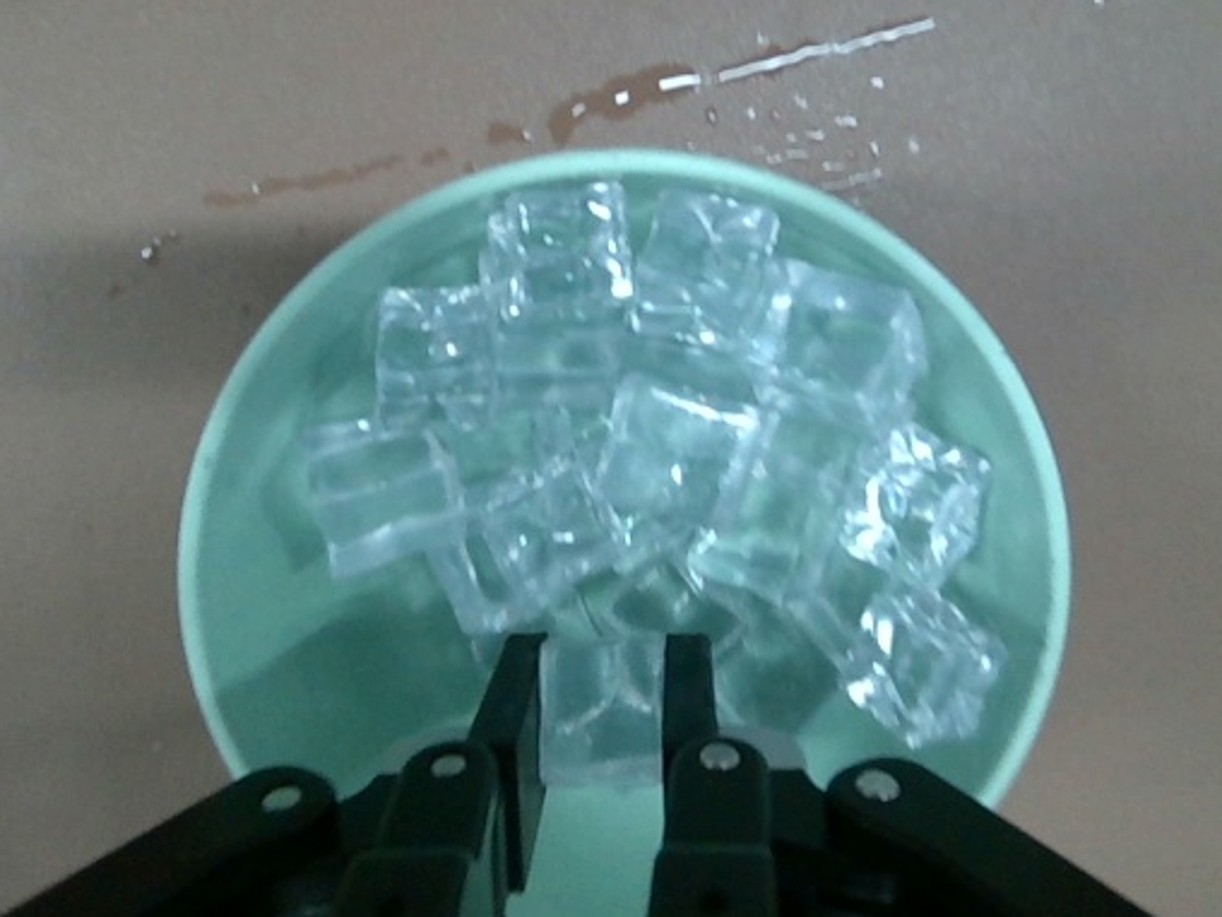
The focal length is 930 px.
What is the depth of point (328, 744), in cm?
15.2
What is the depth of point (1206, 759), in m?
0.205
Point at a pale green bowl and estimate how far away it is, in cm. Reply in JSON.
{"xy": [316, 675], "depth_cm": 15.4}
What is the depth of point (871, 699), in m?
0.156
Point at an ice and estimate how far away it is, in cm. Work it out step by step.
Location: (600, 687)
Edge pixels: (599, 784), (602, 642)
Size in the image = √((602 − 599)² + (784 − 642)²) = 142 px
Real size ≈ 2.4 cm
Distance = focal length × real size ÷ size in the image = 930 × 2.4 ÷ 142 = 15.7 cm
